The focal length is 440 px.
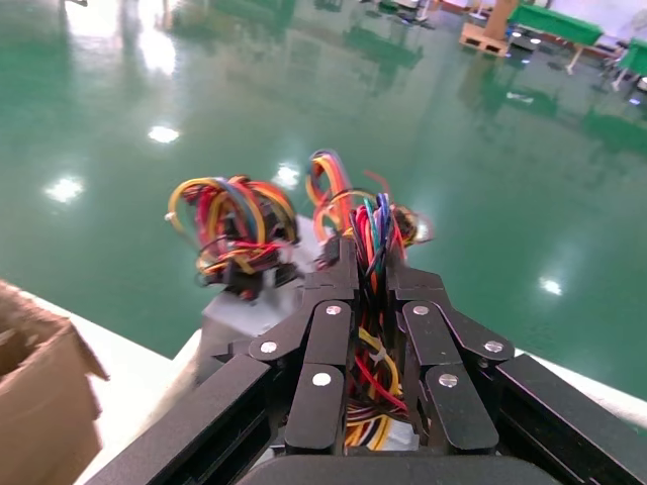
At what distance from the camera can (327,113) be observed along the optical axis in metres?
2.903

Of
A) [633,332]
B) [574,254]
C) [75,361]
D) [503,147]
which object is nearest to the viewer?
[75,361]

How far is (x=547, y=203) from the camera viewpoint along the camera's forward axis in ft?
8.634

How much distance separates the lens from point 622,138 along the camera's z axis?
144.90 inches

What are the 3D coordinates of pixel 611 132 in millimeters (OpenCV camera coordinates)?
(2510, -958, 3732)

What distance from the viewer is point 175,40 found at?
10.660ft

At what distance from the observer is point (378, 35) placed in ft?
14.463

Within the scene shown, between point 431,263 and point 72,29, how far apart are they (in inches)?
112.15

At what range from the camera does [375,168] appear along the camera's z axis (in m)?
2.519

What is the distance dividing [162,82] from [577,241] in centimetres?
260.0

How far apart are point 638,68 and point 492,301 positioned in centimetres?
453.3

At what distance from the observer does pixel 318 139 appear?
2.613m

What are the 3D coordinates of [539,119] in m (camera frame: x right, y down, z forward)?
(1.799, -1.023, 3.598)

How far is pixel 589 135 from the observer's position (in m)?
3.574

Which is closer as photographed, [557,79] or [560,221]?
[560,221]

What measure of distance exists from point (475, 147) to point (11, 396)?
9.988 ft

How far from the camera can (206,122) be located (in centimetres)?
247.2

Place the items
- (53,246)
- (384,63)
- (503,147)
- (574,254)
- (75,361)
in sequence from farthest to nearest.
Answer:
(384,63), (503,147), (574,254), (53,246), (75,361)

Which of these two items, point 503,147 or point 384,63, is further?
point 384,63

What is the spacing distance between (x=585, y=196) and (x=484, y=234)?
1.043 metres

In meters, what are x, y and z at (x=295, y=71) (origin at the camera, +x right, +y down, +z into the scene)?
(-0.204, -1.278, 3.306)

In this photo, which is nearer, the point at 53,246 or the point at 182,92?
the point at 53,246

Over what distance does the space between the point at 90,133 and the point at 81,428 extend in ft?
6.727
